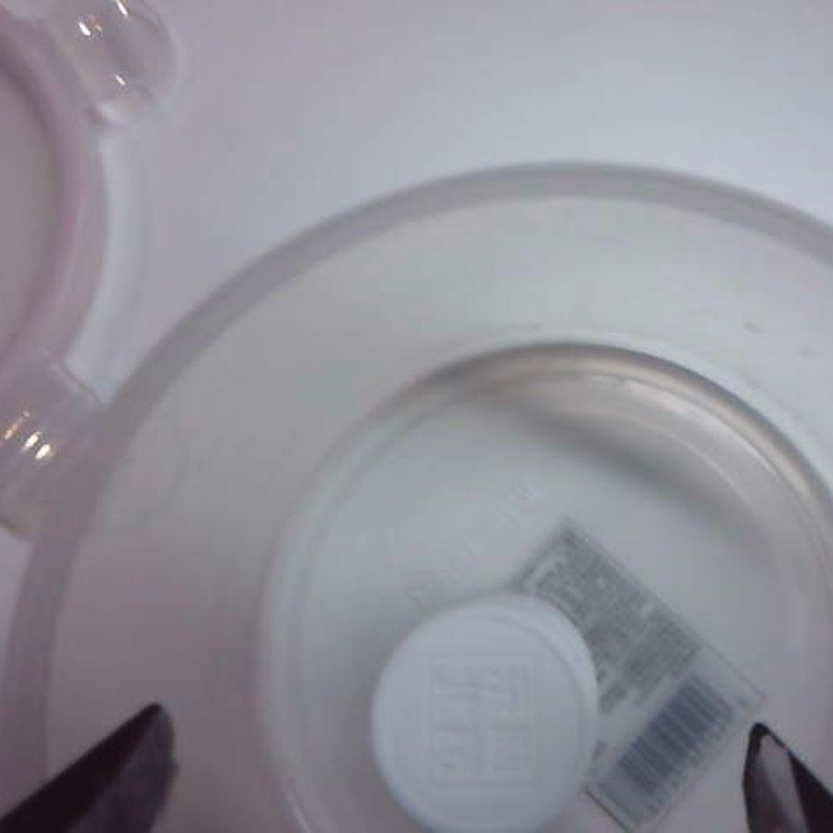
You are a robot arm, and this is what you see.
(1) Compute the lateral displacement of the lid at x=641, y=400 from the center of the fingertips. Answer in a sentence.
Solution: To line the gripper up with the lid at x=641, y=400, it needs to move 34 mm right.
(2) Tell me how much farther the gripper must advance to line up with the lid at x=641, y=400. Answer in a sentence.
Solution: The axial distance from the jaws to the lid at x=641, y=400 is 101 mm.
